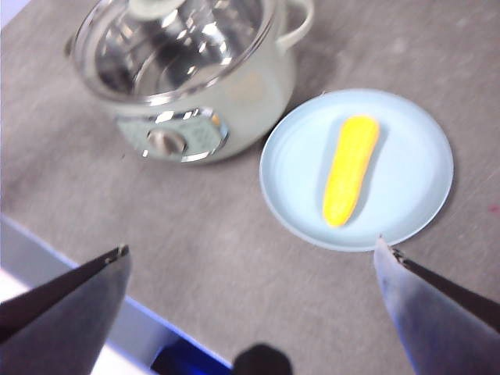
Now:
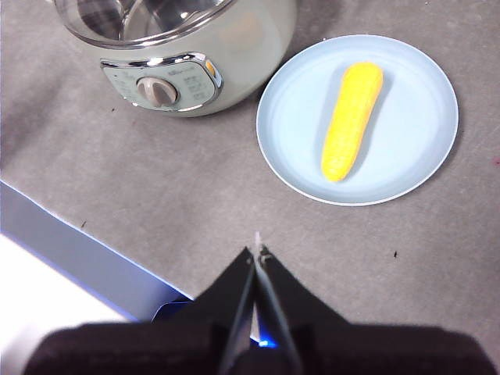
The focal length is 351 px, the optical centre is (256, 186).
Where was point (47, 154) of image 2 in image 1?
[57, 198]
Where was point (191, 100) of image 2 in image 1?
[198, 149]
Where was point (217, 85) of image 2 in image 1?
[223, 136]
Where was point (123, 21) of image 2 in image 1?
[135, 77]
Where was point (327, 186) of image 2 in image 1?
[329, 231]
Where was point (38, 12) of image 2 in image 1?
[55, 64]
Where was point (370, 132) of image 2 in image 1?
[369, 179]
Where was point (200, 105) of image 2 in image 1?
[206, 154]
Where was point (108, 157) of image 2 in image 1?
[116, 201]
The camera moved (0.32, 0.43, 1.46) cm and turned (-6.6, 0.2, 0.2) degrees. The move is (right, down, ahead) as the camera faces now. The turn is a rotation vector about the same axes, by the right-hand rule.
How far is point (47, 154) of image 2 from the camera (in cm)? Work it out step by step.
Same point in image 1: (57, 198)
Lens distortion: small
Corrected for the turn = (57, 198) rotated by (6.6, -0.2, -0.2) degrees = (55, 158)
Shift in x = 55 - 47 = 8 px, too small to triangulate
Depth by eye ≈ 47.6 cm
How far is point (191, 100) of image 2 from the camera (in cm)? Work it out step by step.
Same point in image 1: (198, 149)
Lens distortion: small
Corrected for the turn = (198, 149) rotated by (6.6, -0.2, -0.2) degrees = (195, 108)
Shift in y = 108 - 100 = 8 px, too small to triangulate
Depth by eye ≈ 35.7 cm
